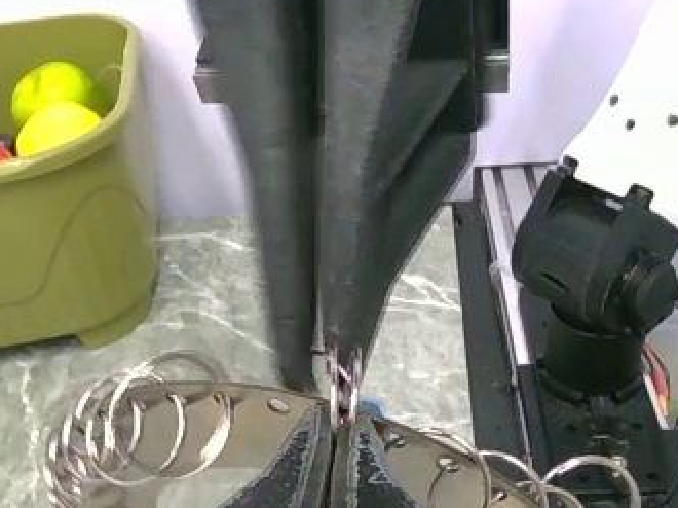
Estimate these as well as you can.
Query: I'd like the distance from the camera to point (x=313, y=498). Use inches. Reply in plain English.
Result: The camera depth at point (x=313, y=498) is 3.9 inches.
Query: Check: point (x=173, y=60) nearer than 39 inches to camera?
Result: yep
Query: what depth is point (x=397, y=192) at
Use inches. Reply in plain English.
Result: By my estimate, point (x=397, y=192) is 6.6 inches from the camera.
Query: Compute the depth of point (x=668, y=35) in camera coordinates. Use inches. Reply in plain English.
Result: From where the picture was taken, point (x=668, y=35) is about 16.7 inches away.
Query: Give me the difference in range between point (x=27, y=110) and point (x=539, y=346), the first being farther. Use inches. Reply in plain English.
Result: The difference in camera distance, point (x=27, y=110) minus point (x=539, y=346), is 5.3 inches.
